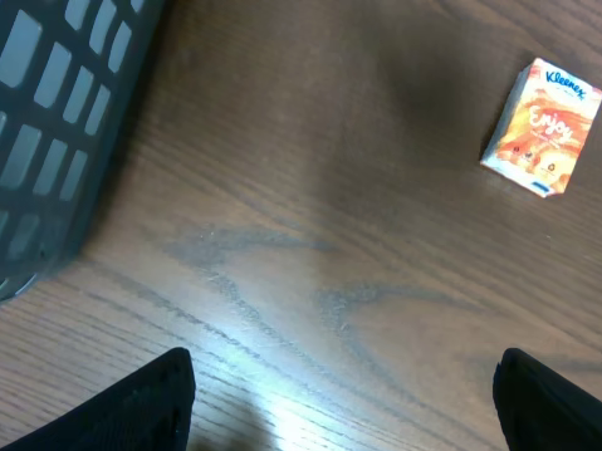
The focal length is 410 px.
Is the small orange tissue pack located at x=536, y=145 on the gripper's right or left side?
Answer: Right for the small orange tissue pack located at x=536, y=145.
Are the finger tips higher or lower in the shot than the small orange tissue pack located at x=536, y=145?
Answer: The finger tips are lower in the shot.
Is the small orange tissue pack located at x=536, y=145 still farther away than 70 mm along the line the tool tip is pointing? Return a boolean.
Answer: True
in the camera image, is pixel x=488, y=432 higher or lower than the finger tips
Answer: In the camera image, pixel x=488, y=432 appears lower than the finger tips.
